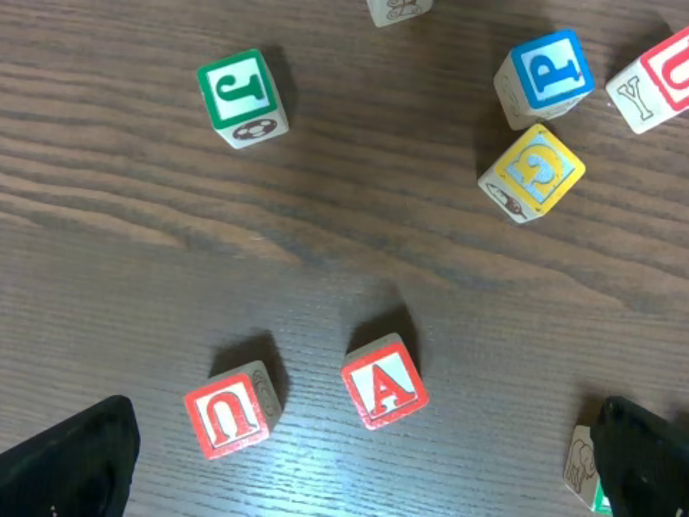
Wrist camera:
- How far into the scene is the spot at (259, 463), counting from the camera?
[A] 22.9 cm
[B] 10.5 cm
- [A] 22.9 cm
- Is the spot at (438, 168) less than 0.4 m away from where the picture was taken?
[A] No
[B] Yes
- [B] Yes
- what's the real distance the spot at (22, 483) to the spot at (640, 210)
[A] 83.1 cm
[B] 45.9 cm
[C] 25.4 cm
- [C] 25.4 cm
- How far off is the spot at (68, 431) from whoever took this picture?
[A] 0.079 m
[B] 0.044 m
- [A] 0.079 m
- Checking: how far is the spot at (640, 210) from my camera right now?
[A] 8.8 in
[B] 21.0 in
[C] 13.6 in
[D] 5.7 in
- [A] 8.8 in
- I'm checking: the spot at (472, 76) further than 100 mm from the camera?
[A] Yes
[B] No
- [A] Yes
